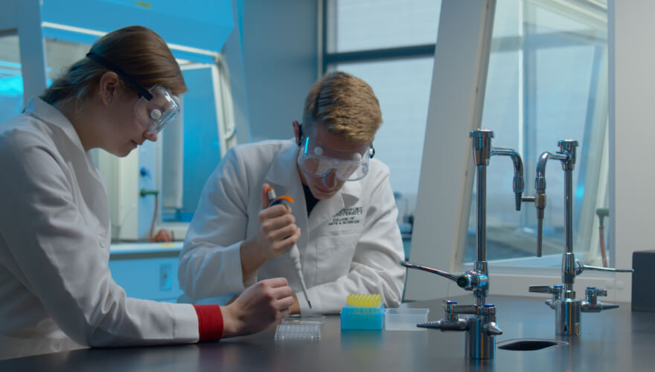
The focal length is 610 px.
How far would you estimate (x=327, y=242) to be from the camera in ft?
6.80

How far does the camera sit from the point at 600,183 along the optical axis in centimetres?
333

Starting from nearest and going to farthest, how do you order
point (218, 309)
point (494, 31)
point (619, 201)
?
point (218, 309) → point (619, 201) → point (494, 31)

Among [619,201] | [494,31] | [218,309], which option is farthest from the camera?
[494,31]

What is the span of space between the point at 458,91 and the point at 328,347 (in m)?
2.56

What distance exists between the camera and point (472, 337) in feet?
3.79

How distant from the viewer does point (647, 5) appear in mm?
2861

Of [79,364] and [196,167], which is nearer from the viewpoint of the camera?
[79,364]

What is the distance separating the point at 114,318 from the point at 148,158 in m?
3.26

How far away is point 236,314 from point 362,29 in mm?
4362

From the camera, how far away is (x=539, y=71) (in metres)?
3.59

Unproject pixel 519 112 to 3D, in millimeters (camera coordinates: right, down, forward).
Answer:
(1145, -438, 3645)

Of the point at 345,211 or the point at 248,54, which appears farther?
the point at 248,54

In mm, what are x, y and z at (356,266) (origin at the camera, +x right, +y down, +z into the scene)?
(101, 277, 2096)

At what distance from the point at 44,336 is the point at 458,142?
8.70ft

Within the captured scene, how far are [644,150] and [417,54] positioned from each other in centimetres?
256

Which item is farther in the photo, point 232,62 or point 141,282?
point 232,62

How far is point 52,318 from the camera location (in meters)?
1.25

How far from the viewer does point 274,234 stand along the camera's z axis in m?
1.66

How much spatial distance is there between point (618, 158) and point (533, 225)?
0.79 m

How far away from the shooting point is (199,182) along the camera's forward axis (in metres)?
4.66

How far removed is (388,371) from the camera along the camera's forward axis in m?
1.06

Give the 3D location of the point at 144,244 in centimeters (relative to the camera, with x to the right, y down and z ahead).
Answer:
(-123, 39, 410)
